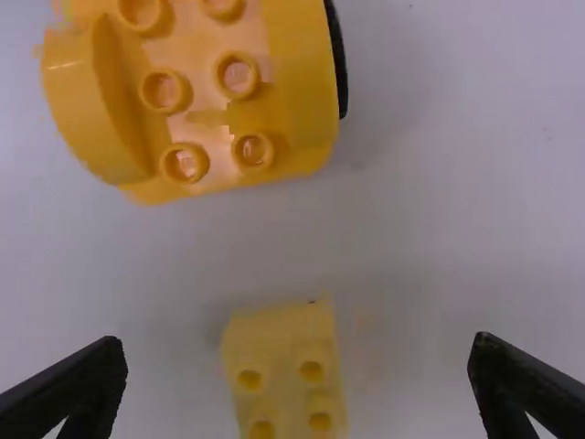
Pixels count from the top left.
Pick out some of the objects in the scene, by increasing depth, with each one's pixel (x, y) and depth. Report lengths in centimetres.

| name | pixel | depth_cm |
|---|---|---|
| yellow toy building block | [162, 101] | 7.7 |
| yellow toy building block | [281, 365] | 9.6 |

